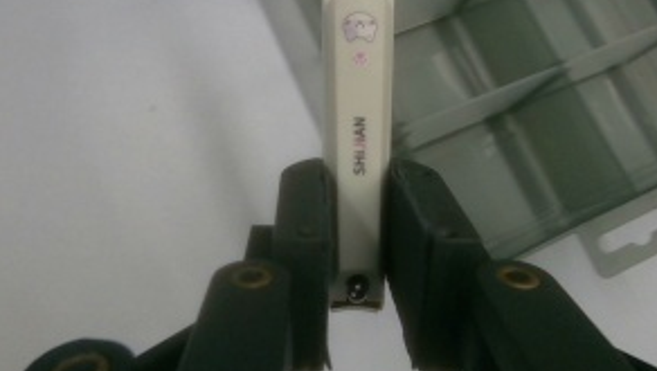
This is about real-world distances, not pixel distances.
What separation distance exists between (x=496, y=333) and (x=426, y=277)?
1.5 cm

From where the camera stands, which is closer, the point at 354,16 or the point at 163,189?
the point at 354,16

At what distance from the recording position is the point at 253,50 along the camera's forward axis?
192 mm

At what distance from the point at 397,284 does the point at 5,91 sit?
16.4 cm

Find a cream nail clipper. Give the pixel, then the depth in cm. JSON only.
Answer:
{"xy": [356, 66], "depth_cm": 8.4}

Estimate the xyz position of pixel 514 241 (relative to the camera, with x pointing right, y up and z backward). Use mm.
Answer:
(69, -21, -184)

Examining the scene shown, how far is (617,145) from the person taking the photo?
207 millimetres

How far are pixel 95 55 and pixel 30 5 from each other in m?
0.033

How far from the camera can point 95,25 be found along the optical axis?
0.184 meters

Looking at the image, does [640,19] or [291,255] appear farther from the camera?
[640,19]

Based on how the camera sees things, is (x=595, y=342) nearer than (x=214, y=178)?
Yes

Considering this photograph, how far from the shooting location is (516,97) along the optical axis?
180mm

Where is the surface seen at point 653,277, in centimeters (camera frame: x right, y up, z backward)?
(12.9, -3.7, -20.0)

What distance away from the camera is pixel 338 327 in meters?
0.175

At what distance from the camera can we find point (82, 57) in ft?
0.591

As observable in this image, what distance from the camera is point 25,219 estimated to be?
165mm

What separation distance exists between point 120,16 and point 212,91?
0.157 feet

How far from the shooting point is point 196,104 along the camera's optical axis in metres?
0.184
